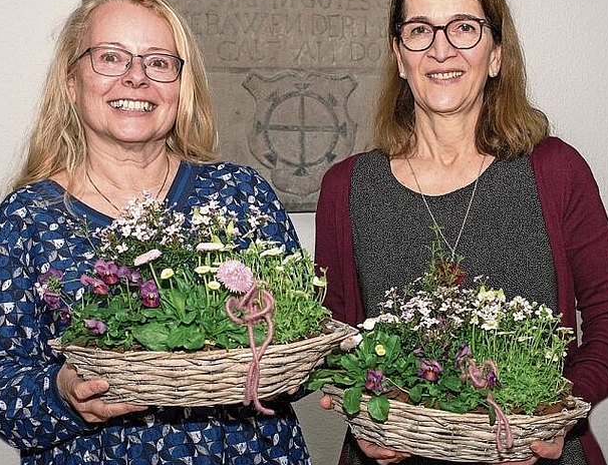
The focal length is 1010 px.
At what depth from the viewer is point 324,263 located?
2100mm

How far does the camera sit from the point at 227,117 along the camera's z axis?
332cm

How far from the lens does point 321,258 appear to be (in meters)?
2.10

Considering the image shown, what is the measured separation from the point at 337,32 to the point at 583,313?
1.65 metres

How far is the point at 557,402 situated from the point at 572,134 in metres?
2.04

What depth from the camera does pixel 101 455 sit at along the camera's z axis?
170 centimetres

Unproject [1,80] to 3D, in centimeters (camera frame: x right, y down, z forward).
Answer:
(-100, -50, 334)

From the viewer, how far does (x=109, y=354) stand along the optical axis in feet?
4.68

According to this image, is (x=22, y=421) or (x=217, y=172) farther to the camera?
(x=217, y=172)

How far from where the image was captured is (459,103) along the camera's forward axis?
195cm

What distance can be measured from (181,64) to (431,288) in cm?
63

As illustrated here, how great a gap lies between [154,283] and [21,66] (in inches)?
81.9

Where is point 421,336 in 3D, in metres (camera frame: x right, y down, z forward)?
(0.19, 0.17, 1.61)

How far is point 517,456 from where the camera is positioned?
1.57 meters

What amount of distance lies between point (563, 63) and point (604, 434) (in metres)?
1.33

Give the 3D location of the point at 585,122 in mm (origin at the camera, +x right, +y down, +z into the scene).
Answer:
(980, -382, 3490)

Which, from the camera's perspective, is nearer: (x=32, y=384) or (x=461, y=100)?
(x=32, y=384)

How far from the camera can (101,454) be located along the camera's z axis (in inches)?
67.1

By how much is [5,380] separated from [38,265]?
0.21m

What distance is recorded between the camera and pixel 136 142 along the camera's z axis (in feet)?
6.07

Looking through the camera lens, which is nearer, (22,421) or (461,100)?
(22,421)
